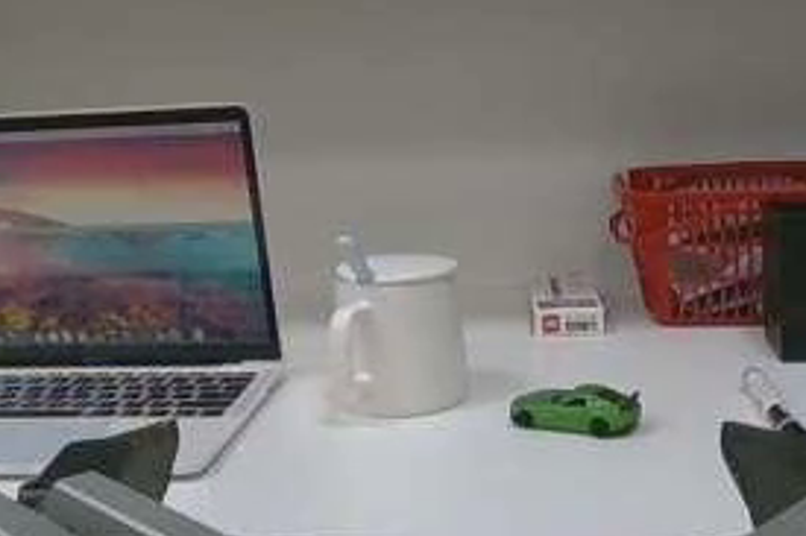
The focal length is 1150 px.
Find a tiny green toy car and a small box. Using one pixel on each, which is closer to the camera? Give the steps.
Tiny green toy car: at (590, 408), depth ≈ 71.5 cm
Small box: at (570, 306), depth ≈ 95.9 cm
Comparison: 71.5 < 95.9
Closer: tiny green toy car
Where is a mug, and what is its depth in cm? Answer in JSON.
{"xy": [400, 364], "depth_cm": 76.2}
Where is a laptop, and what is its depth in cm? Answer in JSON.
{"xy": [80, 253], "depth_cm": 86.5}
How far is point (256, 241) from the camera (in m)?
0.844
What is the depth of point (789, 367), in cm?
83.4
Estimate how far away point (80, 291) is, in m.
0.875
